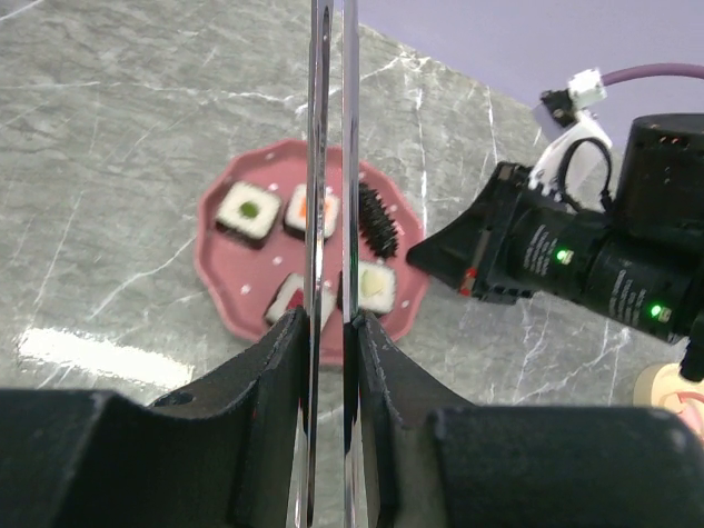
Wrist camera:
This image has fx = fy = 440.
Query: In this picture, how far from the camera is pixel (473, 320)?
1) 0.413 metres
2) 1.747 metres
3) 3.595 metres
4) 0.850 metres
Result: 1) 0.413 metres
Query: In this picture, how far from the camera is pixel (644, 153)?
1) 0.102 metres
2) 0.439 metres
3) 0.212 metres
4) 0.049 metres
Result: 3) 0.212 metres
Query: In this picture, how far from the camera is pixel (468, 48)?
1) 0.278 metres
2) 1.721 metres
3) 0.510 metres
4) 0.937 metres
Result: 3) 0.510 metres
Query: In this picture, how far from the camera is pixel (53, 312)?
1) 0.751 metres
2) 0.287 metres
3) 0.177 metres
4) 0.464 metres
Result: 2) 0.287 metres
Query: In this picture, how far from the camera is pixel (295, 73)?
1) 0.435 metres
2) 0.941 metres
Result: 1) 0.435 metres
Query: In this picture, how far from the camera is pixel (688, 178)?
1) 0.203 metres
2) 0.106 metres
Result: 1) 0.203 metres
